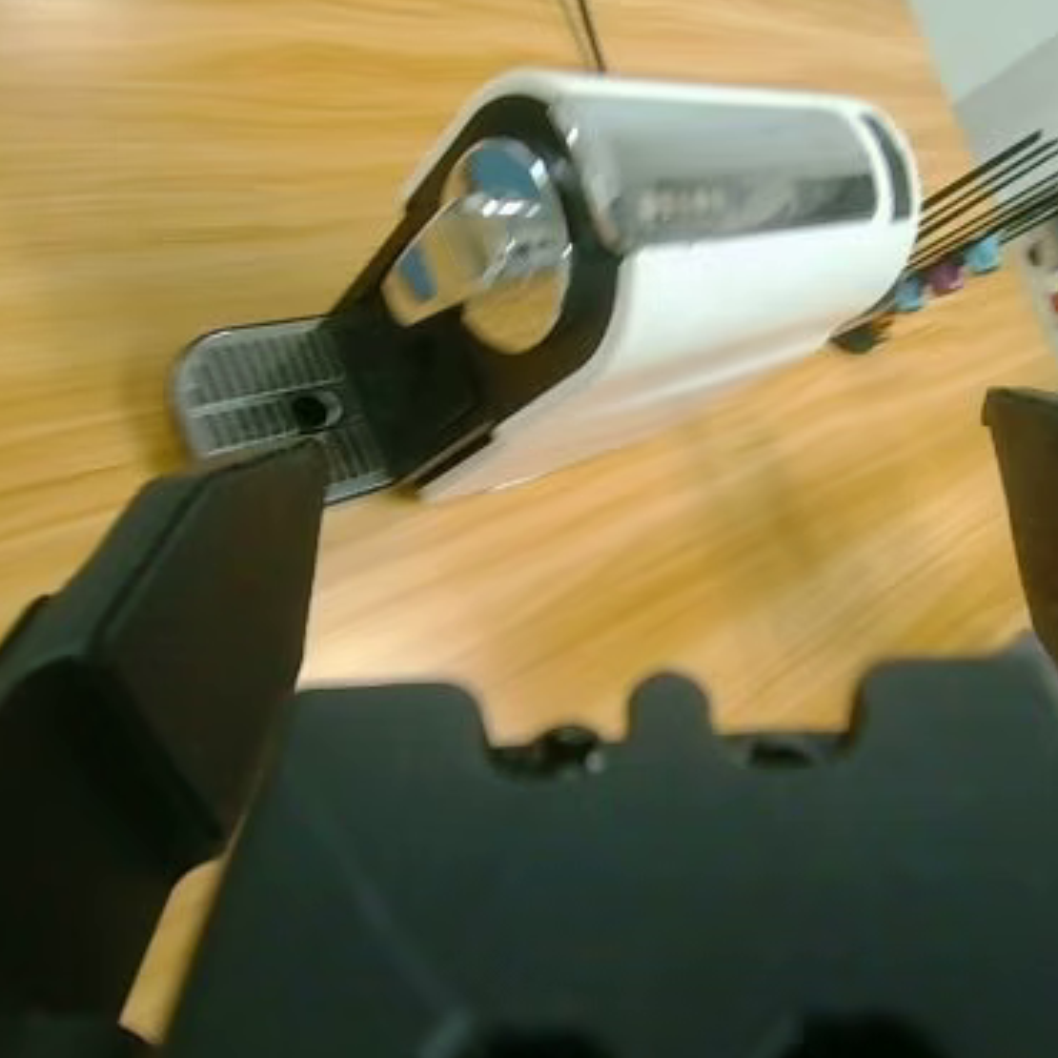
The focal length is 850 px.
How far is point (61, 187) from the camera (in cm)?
35.8
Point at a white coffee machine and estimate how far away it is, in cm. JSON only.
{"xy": [616, 247], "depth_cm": 25.8}
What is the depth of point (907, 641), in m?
0.67
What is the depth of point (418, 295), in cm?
28.0
